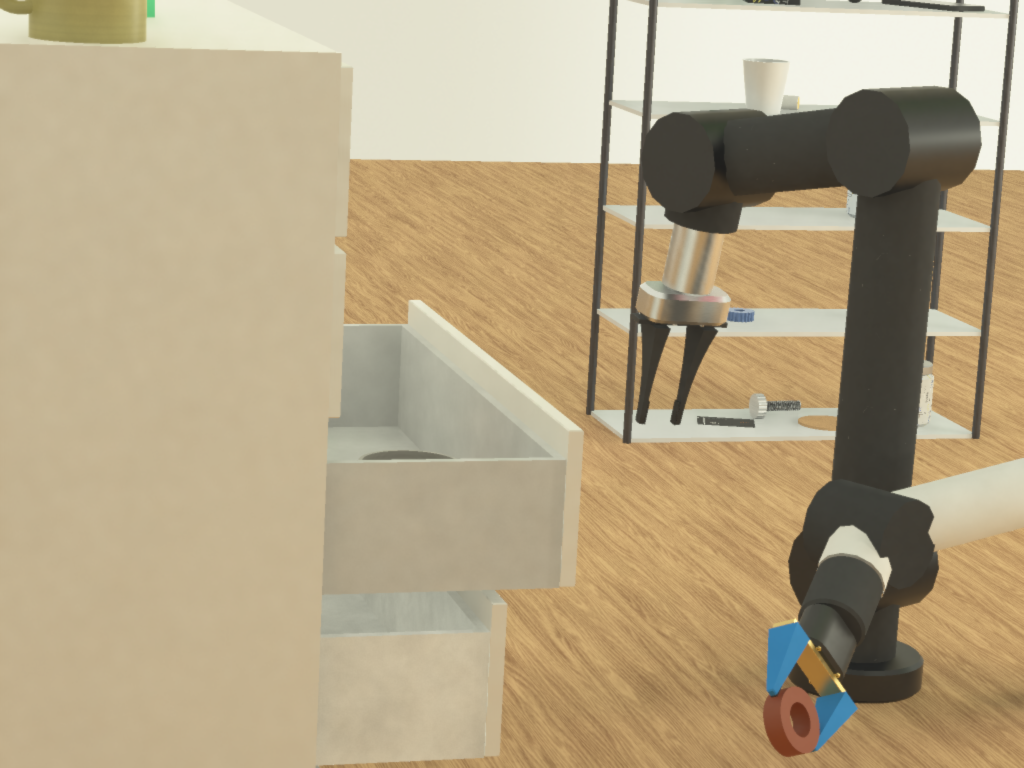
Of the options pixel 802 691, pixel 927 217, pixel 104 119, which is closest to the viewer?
pixel 104 119

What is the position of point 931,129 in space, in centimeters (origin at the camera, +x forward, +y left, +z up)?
(255.1, -41.1, 24.9)

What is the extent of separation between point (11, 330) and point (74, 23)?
0.222m

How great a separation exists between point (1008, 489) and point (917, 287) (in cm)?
22.2

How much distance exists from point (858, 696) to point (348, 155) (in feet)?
3.330

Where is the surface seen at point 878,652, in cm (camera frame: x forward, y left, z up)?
(268.2, -37.7, -27.6)

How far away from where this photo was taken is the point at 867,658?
2680 millimetres

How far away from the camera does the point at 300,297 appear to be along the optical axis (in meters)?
1.902

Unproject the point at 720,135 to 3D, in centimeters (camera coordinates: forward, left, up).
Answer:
(273.7, -21.9, 26.1)

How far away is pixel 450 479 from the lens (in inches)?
77.85

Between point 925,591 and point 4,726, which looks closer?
point 4,726

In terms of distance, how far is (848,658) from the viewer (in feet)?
7.892

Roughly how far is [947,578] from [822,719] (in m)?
0.804

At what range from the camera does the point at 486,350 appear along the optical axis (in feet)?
14.358

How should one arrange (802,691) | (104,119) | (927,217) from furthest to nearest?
(927,217) > (802,691) > (104,119)

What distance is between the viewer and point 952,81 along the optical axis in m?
3.966

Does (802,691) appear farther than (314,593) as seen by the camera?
Yes

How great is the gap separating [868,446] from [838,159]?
292 mm

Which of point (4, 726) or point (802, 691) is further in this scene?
point (802, 691)

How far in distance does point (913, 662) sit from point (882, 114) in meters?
0.572

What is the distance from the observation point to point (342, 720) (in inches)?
78.59

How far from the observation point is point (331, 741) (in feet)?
6.554

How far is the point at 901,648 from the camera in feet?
8.977
